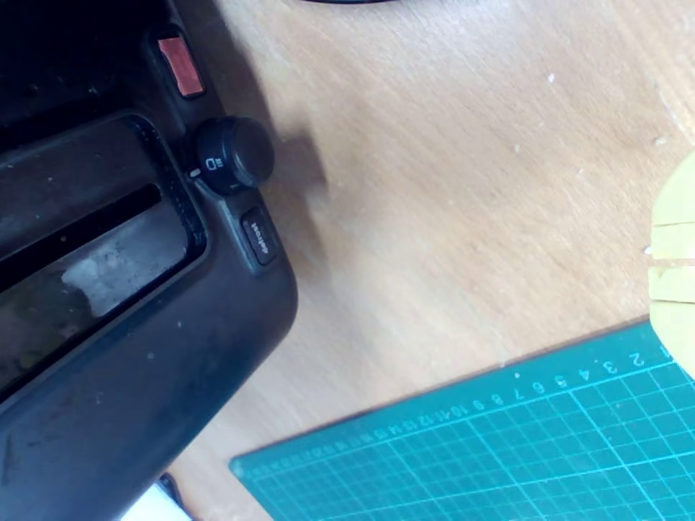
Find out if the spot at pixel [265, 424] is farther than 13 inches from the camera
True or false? True
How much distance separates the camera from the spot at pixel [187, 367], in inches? 8.6 inches
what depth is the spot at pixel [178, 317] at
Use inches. 8.5 inches
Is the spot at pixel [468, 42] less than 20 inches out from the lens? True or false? True
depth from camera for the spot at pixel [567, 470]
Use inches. 12.2 inches
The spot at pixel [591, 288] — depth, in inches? 9.9 inches
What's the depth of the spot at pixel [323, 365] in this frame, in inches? 14.6 inches
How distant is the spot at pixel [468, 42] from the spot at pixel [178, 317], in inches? 6.4 inches
